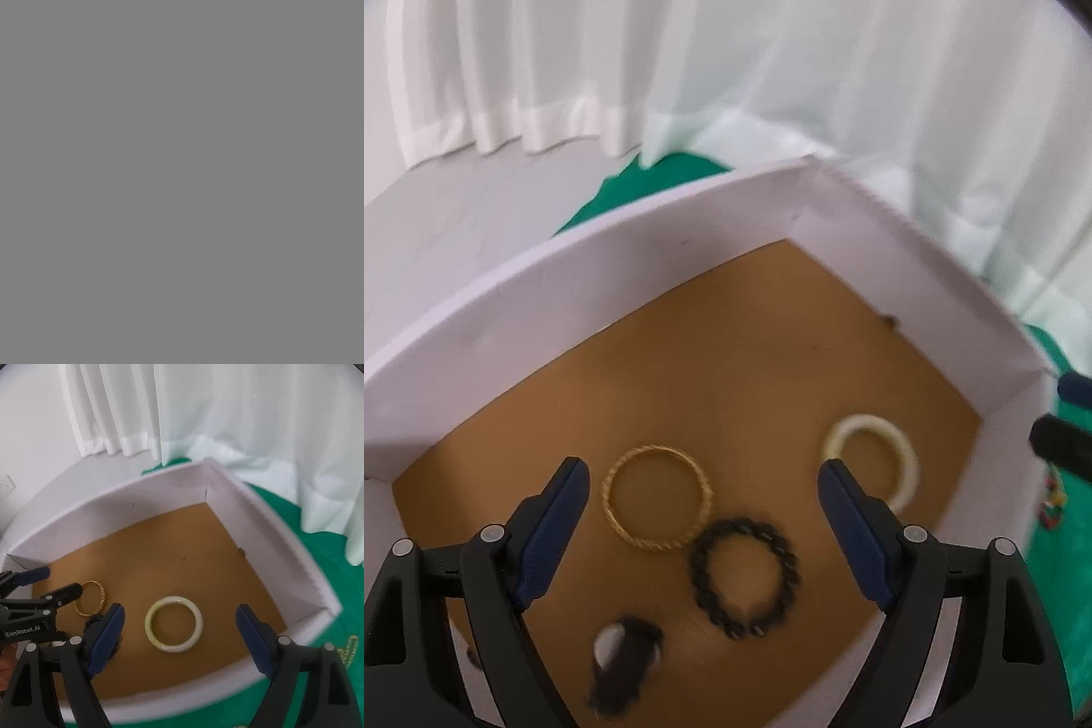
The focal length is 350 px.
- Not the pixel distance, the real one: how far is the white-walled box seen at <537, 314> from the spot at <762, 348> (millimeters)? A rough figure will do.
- ~170 millimetres
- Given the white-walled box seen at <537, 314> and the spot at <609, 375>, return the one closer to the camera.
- Closer: the white-walled box seen at <537, 314>
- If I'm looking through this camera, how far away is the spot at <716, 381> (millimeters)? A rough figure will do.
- Roughly 251 millimetres from the viewpoint.
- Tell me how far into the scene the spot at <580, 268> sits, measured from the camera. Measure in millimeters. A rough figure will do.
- Maybe 190 millimetres.
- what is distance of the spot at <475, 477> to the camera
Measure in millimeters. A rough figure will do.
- Its depth is about 177 millimetres.
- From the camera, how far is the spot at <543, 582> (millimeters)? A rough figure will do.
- Around 62 millimetres.
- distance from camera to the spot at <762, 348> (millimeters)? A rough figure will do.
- Roughly 274 millimetres.
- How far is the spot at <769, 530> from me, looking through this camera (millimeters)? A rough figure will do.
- About 196 millimetres from the camera.
